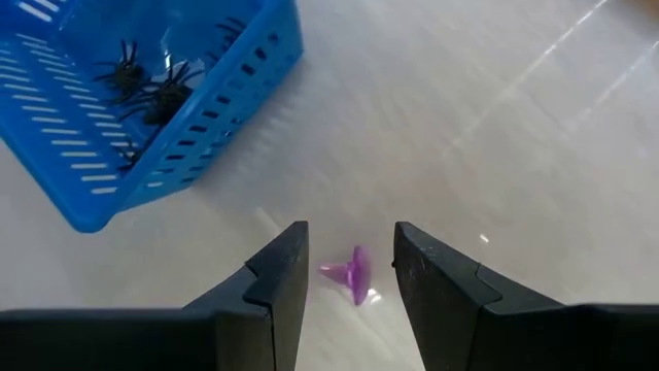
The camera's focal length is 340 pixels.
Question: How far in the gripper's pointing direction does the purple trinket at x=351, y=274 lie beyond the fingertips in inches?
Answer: 1.2

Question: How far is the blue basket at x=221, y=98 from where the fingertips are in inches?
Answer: 2.7

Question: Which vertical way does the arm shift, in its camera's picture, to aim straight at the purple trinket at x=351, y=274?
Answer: down

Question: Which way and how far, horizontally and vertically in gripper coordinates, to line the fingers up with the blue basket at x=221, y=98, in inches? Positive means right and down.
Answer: -1.9, -1.7

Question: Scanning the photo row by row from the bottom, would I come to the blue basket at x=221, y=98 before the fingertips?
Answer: no

